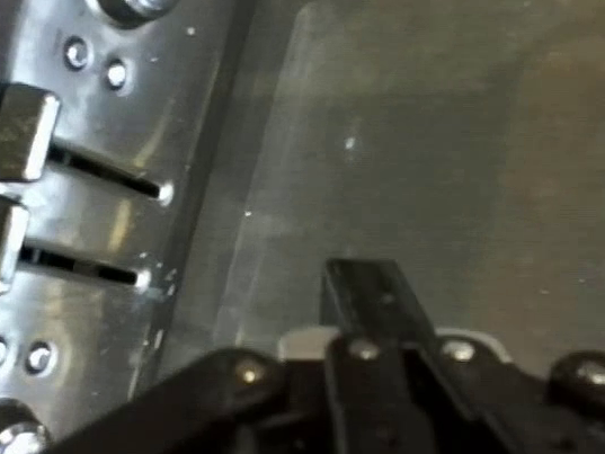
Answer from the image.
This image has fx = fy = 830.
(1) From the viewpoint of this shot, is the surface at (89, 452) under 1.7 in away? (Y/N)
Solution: N
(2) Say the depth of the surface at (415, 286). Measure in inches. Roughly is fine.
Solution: Somewhere near 12 in.
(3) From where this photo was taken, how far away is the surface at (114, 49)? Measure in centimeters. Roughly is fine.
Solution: It's roughly 28 cm from the lens.
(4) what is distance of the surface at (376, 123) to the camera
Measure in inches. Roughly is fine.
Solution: 13 in from the camera.
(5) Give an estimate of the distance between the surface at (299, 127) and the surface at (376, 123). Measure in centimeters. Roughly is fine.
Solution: Roughly 3 cm in a straight line.
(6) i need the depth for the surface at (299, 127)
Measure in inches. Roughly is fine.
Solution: About 14 in.
